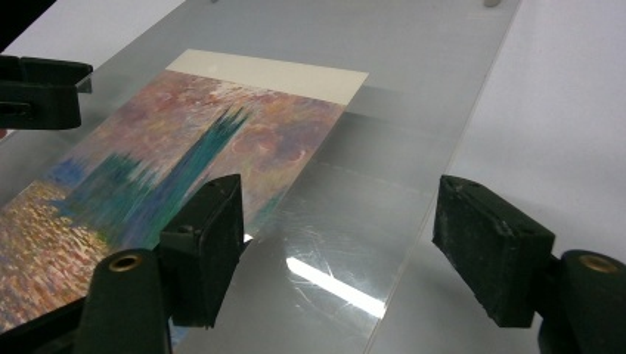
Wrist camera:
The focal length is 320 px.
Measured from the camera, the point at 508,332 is 100 mm away.
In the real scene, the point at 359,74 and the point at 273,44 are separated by 99 mm, point to point.
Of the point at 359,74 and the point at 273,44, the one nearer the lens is the point at 359,74.
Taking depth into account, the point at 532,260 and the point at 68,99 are 207 mm apart.
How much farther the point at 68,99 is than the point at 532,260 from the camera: 101 mm.
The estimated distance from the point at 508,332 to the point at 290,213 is 95 mm.
